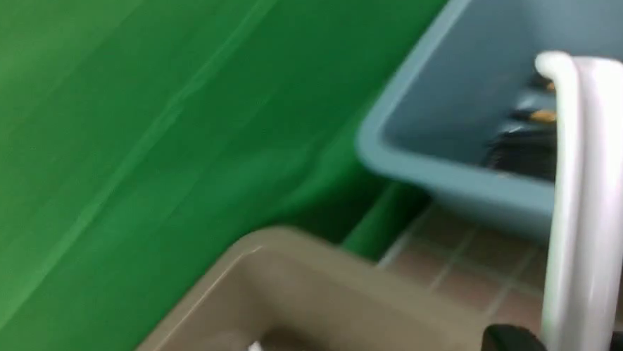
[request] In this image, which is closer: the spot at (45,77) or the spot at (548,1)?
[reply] the spot at (45,77)
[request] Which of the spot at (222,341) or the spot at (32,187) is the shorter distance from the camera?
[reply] the spot at (32,187)
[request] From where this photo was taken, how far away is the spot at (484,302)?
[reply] 36.2 cm
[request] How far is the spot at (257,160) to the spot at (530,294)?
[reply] 17.0 cm
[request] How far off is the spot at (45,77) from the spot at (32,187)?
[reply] 4.4 cm
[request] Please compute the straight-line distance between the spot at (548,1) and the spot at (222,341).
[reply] 32.3 cm
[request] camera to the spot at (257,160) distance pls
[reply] 33.6 cm
